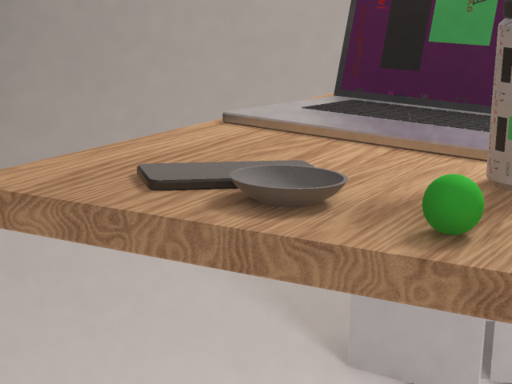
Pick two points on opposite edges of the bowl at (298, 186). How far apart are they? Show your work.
Actual size ≈ 7.7 cm
Edges: (236, 186), (343, 186)
Size in pixels = 343 − 236 = 107 px
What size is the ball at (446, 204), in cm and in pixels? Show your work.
Actual size ≈ 3.8 cm
Edges: (422, 204), (483, 204)
Size in pixels = 483 − 422 = 61 px
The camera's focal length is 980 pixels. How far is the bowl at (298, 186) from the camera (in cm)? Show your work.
Distance from the camera = focal length × actual size / size in pixels = 980 × 7.7 / 107 = 70.5 cm
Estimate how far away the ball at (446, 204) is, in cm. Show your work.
Distance from the camera = focal length × actual size / size in pixels = 980 × 3.8 / 61 = 61.0 cm
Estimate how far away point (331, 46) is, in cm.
368.3
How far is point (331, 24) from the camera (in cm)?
366.5
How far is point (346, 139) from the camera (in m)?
0.998
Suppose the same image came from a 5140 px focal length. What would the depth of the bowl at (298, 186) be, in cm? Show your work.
Distance from the camera = focal length × actual size / size in pixels = 5140 × 7.7 / 107 = 369.9 cm
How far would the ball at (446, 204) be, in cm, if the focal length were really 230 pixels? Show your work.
Distance from the camera = focal length × actual size / size in pixels = 230 × 3.8 / 61 = 14.3 cm
